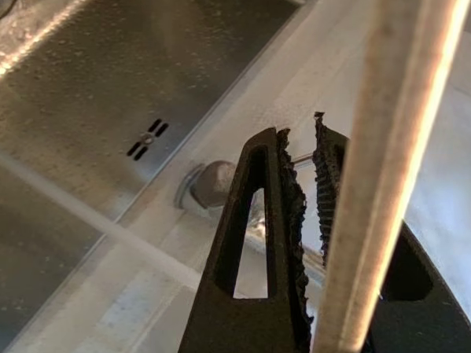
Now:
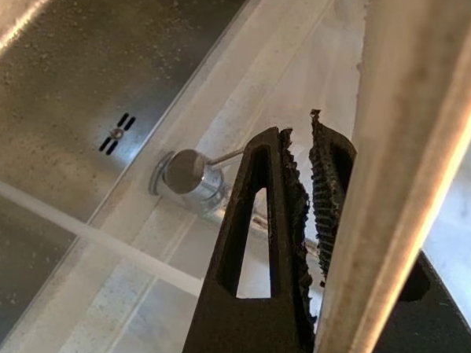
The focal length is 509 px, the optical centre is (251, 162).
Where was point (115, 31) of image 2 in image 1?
[153, 36]
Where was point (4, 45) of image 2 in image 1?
[38, 39]
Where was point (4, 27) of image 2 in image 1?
[40, 21]
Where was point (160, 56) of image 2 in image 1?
[199, 65]
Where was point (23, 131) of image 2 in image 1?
[49, 128]
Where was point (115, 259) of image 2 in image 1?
[131, 274]
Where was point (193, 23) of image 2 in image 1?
[235, 34]
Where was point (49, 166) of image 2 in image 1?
[73, 167]
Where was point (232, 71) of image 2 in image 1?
[270, 87]
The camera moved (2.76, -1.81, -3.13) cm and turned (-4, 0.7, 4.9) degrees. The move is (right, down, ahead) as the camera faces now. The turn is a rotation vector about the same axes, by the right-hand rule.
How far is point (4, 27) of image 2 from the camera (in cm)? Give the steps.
In image 1: (40, 21)
Lens distortion: small
With the camera's turn undone = (40, 21) rotated by (4, -0.7, -4.9) degrees = (15, 1)
Disparity in y = 1 - 27 = -26 px
Pixels from centre = 1 - 162 = -161 px
Depth = (focal length · move down - pixels from centre · move ahead) / disparity = (509 · (-1.81) - (-161) · (-3.13)) / (-26) = (-921.29 - 503.93) / (-26) = -1425.22 / (-26) = 54.8 cm
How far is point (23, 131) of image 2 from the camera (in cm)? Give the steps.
In image 1: (49, 128)
Lens distortion: small
With the camera's turn undone = (49, 128) rotated by (4, -0.7, -4.9) degrees = (37, 110)
Disparity in y = 110 - 131 = -21 px
Pixels from centre = 110 - 162 = -52 px
Depth = (focal length · move down - pixels from centre · move ahead) / disparity = (509 · (-1.81) - (-52) · (-3.13)) / (-21) = (-921.29 - 162.76) / (-21) = -1084.05 / (-21) = 51.6 cm
